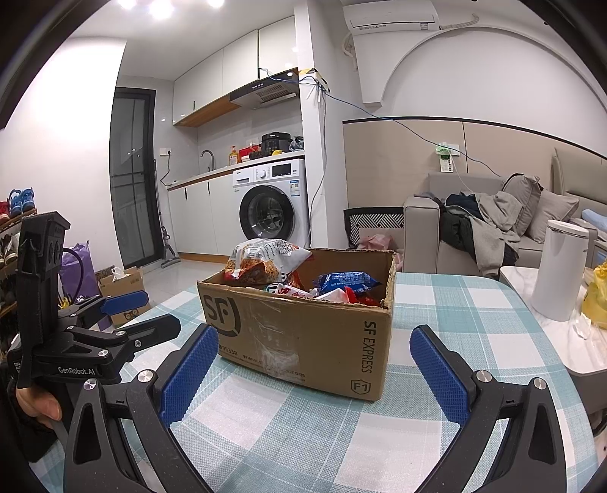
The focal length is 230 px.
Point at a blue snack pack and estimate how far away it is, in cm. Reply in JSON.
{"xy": [361, 283], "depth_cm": 25.5}
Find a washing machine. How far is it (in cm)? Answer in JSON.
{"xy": [270, 192], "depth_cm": 162.1}
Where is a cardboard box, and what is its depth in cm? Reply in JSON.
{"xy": [327, 346], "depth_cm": 17.9}
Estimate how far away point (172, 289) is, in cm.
174.0
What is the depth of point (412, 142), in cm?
163.8
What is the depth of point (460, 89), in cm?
128.6
